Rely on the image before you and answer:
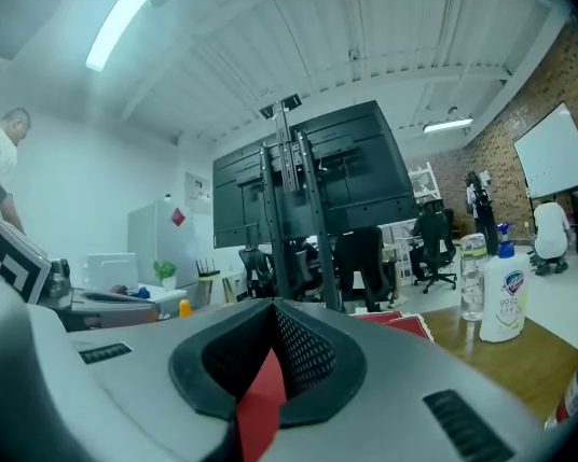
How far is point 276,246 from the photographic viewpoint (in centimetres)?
78.7

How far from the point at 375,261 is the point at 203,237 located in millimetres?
2314

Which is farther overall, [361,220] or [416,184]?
[416,184]

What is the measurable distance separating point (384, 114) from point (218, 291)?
4419 millimetres

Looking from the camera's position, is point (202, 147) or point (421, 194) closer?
point (202, 147)

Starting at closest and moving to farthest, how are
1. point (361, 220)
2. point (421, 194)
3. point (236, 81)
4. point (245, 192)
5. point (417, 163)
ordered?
point (361, 220), point (245, 192), point (236, 81), point (421, 194), point (417, 163)

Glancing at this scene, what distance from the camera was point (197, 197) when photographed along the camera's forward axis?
2.321 meters

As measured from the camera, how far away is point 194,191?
227.4 centimetres

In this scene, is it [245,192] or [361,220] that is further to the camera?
[245,192]

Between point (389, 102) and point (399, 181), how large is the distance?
2.883 meters

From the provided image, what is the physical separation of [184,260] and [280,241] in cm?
140.6

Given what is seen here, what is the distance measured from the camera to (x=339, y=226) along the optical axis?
789 mm

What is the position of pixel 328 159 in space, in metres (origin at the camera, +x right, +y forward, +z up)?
(0.206, 0.779, 0.361)

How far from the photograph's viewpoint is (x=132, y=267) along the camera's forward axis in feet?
2.555

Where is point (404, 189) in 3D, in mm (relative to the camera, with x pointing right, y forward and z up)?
(576, 705, 196)

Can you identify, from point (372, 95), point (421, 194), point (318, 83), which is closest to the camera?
point (318, 83)

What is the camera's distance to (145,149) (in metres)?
1.678

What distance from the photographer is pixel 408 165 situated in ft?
11.381

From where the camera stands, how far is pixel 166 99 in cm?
145.4

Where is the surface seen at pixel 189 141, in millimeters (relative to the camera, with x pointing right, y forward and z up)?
(-1704, 2246, 1524)

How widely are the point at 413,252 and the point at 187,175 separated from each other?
150.81 inches

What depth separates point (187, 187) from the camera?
84.61 inches

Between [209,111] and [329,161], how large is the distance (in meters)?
2.326
